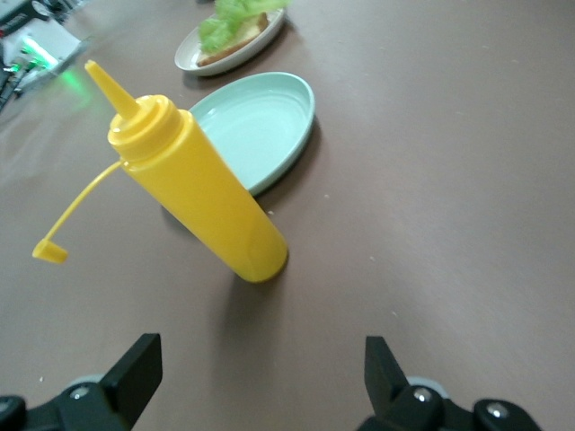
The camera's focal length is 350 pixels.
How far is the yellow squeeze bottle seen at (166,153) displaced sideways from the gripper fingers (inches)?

left 2.0 in

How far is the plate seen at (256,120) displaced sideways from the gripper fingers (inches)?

left 1.0 in

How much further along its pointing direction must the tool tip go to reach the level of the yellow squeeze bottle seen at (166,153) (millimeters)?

20 mm

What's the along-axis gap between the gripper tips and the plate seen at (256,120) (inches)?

9.9 in

